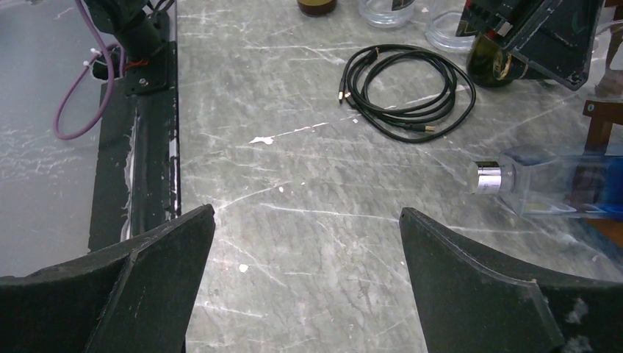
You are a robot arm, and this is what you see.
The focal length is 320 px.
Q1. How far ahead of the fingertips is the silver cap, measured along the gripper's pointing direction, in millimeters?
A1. 118mm

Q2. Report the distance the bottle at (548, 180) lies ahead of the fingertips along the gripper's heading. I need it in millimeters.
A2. 99mm

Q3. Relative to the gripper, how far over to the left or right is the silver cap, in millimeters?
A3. 166mm right

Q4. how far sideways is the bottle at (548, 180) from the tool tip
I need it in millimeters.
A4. 214mm right

